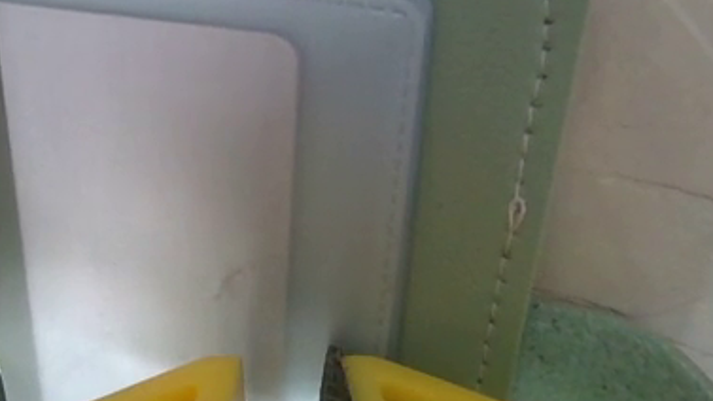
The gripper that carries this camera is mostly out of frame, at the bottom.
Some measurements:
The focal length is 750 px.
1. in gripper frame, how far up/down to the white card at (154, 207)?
up: 2.2cm
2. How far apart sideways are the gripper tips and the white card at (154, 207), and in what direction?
left: 1.7cm
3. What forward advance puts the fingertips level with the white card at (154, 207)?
0.9cm
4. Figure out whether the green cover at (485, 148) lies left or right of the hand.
right
